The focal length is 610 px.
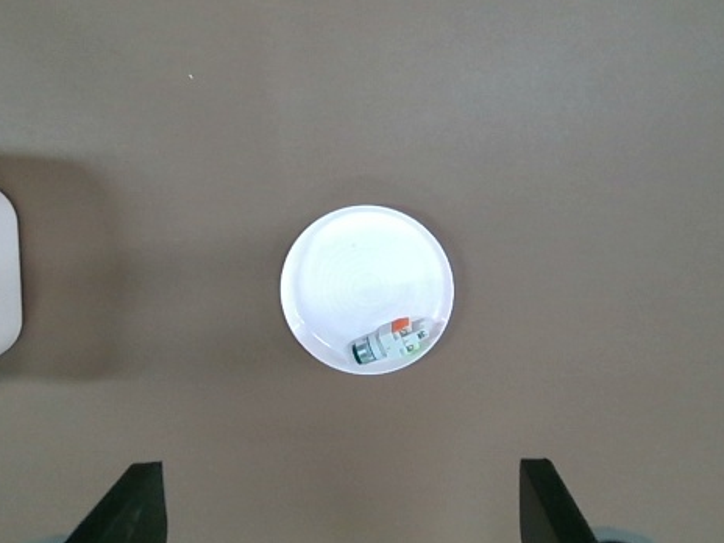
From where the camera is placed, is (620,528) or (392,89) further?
(620,528)

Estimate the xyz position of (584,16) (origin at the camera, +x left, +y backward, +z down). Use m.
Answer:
(-0.224, -0.590, -0.257)

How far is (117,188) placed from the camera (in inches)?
26.02

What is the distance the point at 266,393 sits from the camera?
2.277 ft

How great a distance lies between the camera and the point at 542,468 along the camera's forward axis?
13.8cm

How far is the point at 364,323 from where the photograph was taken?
2.179 feet

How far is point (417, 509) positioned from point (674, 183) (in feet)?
1.516

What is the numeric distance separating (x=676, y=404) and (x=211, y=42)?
638mm

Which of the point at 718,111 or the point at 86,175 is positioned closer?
the point at 718,111

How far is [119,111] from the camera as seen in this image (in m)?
0.644

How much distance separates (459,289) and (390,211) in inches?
4.48

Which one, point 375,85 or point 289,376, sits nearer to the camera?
point 375,85

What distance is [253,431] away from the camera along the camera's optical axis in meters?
0.704

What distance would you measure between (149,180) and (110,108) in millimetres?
85

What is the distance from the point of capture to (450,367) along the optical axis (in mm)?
672

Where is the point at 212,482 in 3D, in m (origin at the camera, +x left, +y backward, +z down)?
(0.174, -0.720, 0.248)

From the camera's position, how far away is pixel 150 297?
682 mm

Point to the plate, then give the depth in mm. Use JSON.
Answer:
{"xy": [364, 273], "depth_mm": 655}
